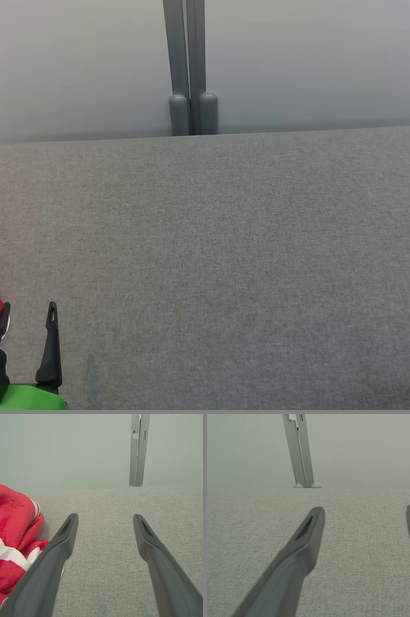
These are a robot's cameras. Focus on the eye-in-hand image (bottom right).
Say the depth of the spot at 211,606. Tell me briefly.
The depth is 252 mm.
Looking at this photo, is the spot at 344,595 or the spot at 358,448 farther from where the picture was taken? Tell me briefly.
The spot at 358,448 sits farther back.
If I'm looking through this camera, how far away is the spot at 351,427? Tell me briefly.
Somewhere near 634 mm.
Which is closer to the camera if you compare the spot at 355,493 and the spot at 318,574? Tell me briefly.
The spot at 318,574, I think.
Distance of the spot at 377,539 from the lens? Tell me briefly.
Maybe 286 mm.
how far the spot at 318,574 from the spot at 377,539
Tell me briefly.
95 mm
